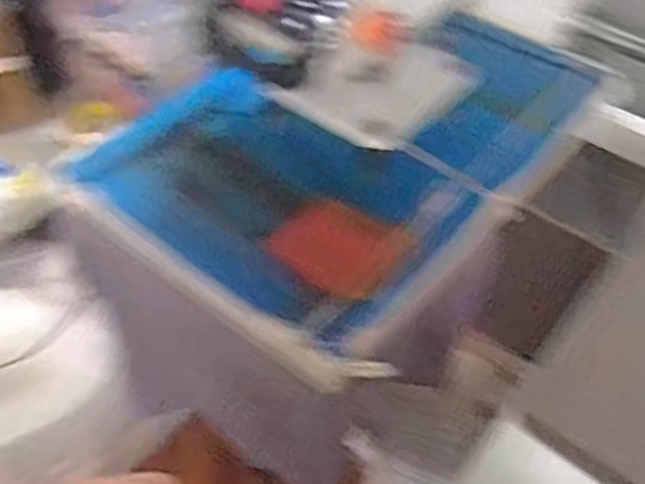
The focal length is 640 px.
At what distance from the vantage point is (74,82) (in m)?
1.14

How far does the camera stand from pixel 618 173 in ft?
3.01

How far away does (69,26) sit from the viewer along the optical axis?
3.526 feet

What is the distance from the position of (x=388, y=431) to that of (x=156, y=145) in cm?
80.3

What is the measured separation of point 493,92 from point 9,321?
36.76 inches

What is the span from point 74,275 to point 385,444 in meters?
0.69

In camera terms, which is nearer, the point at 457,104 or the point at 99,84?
the point at 457,104

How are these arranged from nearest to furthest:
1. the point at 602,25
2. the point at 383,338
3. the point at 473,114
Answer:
the point at 383,338 < the point at 473,114 < the point at 602,25

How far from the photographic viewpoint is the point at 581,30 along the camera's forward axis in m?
1.00

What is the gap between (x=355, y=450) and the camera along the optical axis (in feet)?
4.26

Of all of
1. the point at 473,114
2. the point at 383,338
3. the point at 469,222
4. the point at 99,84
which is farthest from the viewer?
the point at 99,84

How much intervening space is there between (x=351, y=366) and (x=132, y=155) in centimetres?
35.8

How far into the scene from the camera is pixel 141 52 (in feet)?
3.60

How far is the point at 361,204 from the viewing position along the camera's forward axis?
2.347 ft

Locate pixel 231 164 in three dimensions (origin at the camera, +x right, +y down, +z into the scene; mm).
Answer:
(-104, -88, 746)

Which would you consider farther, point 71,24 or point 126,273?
point 126,273

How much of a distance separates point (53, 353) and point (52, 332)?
0.04 metres

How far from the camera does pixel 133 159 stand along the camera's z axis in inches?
29.09

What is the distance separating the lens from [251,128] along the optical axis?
76.1cm

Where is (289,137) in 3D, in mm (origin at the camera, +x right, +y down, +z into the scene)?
(-38, -120, 745)

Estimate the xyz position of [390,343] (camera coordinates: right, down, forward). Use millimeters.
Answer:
(68, 102, 631)

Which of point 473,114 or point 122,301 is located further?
point 122,301

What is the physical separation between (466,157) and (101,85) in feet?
2.28
